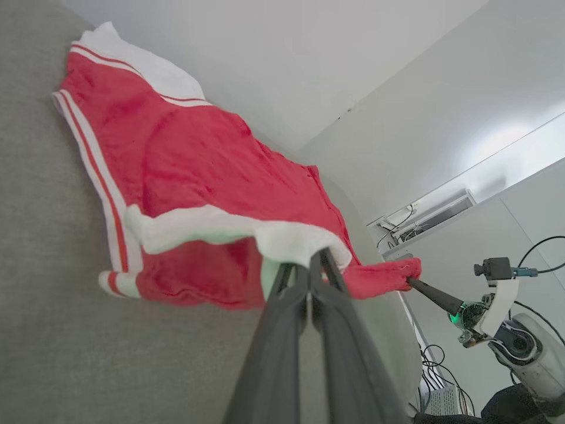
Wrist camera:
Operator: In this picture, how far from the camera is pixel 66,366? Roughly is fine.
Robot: 16 centimeters
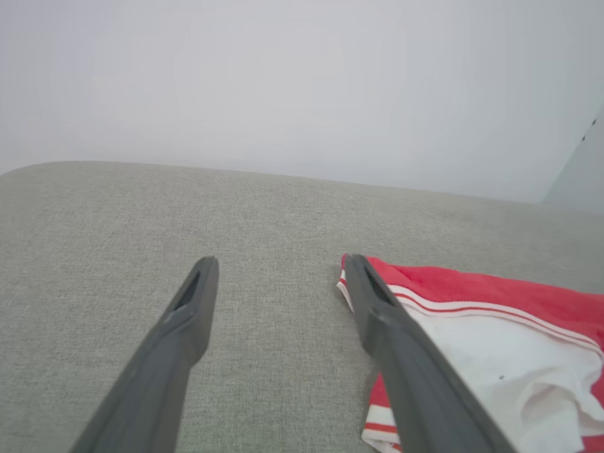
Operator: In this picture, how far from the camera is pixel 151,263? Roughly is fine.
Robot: 26 centimeters
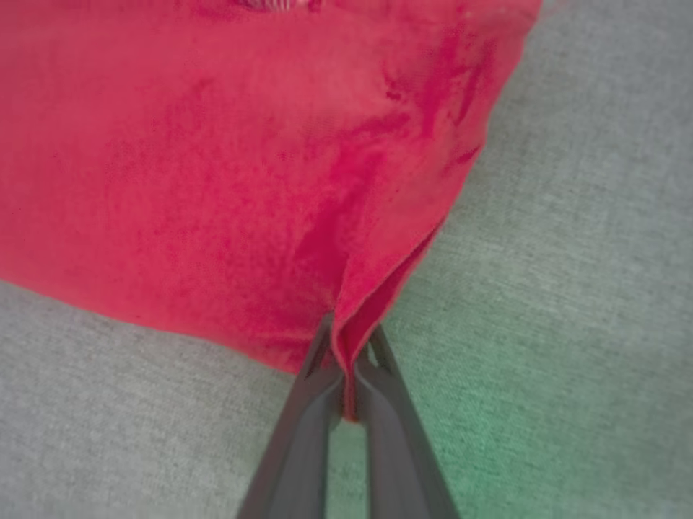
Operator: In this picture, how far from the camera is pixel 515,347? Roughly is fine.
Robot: 10 centimeters
